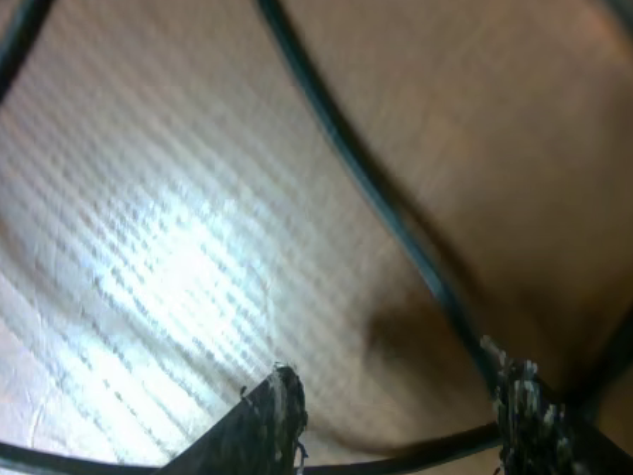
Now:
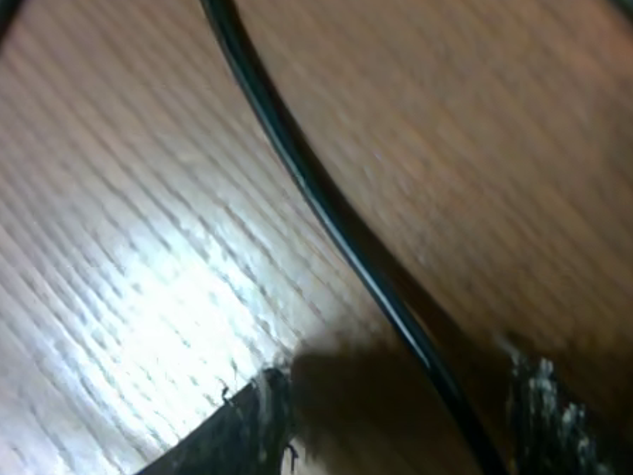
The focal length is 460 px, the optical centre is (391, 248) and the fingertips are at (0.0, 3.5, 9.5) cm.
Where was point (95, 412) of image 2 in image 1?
[147, 327]
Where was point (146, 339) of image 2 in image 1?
[189, 266]
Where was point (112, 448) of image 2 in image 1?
[163, 357]
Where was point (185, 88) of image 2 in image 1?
[216, 49]
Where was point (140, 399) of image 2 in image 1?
[186, 316]
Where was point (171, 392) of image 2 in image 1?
[212, 308]
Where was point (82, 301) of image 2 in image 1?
[133, 236]
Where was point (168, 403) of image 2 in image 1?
[209, 317]
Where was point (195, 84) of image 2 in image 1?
[223, 45]
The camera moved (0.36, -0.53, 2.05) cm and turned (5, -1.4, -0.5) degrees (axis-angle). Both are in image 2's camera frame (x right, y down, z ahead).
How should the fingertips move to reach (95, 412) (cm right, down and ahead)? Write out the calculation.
In image 1: (147, 327)
Lens distortion: small
With the camera's turn undone = (147, 327) rotated by (-5, 1.4, 0.5) degrees = (156, 366)
Disparity in x = 156 - 95 = 61 px
Pixels from centre = 156 - 391 = -235 px
Depth = (focal length × move right - pixels from centre × move ahead) / disparity = (460 × 0.36 - (-235) × 2.05) / 61 = (165.6 - (-481.75)) / 61 = 647.35 / 61 = 10.6 cm
Right of the camera = (x - centre x) × depth / focal length = (95 - 391) × 10.6 / 460 = -6.8 cm
Down from the camera = (y - centre y) × depth / focal length = (412 - 248) × 10.6 / 460 = 3.8 cm
From the fingertips = (right, down, depth) - fingertips = (-6.8, 3.8, 10.6) - (0.0, 3.5, 9.5) = (-6.8, 0.3, 1.1) cm
Between the fingers? no
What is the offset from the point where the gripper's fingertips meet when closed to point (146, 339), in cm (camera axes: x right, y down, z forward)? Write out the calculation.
In image 1: (189, 266)
Lens distortion: small
With the camera's turn undone = (189, 266) rotated by (-5, 1.4, 0.5) degrees = (201, 304)
Disparity in x = 201 - 146 = 55 px
Pixels from centre = 201 - 391 = -190 px
Depth = (focal length × move right - pixels from centre × move ahead) / disparity = (460 × 0.36 - (-190) × 2.05) / 55 = (165.6 - (-389.5)) / 55 = 555.1 / 55 = 10.1 cm
Right of the camera = (x - centre x) × depth / focal length = (146 - 391) × 10.1 / 460 = -5.4 cm
Down from the camera = (y - centre y) × depth / focal length = (339 - 248) × 10.1 / 460 = 2.0 cm
From the fingertips = (right, down, depth) - fingertips = (-5.4, 2.0, 10.1) - (0.0, 3.5, 9.5) = (-5.4, -1.5, 0.6) cm
Between the fingers? no
